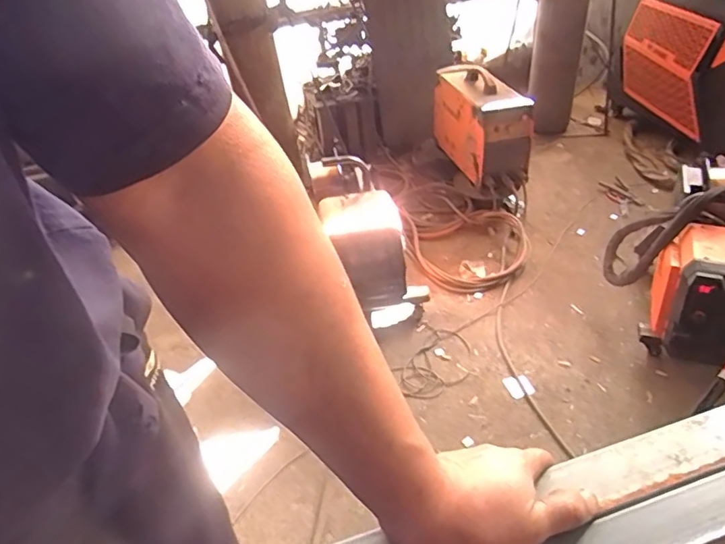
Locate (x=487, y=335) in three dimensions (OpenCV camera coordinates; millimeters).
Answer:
(408, 208, 1743)

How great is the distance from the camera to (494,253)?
2.147 metres

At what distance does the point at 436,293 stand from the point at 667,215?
2.661 ft

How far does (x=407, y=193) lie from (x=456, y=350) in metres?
1.096

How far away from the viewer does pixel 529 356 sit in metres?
1.646

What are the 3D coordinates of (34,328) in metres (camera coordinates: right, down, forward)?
(-0.153, 0.026, 0.268)

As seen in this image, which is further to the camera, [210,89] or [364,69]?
[364,69]

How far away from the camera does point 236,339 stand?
0.955 ft

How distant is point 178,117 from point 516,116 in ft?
6.855

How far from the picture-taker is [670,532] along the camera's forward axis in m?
0.357

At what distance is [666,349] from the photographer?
153.8cm

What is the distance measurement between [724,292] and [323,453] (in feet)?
4.565

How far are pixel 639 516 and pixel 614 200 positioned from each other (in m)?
2.341

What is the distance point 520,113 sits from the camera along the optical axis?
211.8 centimetres

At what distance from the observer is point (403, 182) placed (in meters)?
2.677

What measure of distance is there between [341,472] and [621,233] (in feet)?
5.736

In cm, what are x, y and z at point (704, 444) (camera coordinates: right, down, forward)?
(26.6, 13.4, 40.2)

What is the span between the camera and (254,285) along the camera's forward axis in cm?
27.1

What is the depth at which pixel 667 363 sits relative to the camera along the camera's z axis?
1559 mm

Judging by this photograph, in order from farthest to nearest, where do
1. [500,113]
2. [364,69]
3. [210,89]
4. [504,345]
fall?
[364,69] → [500,113] → [504,345] → [210,89]

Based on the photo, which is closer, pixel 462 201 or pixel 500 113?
pixel 500 113

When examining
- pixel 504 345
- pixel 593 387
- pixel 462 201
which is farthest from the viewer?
pixel 462 201
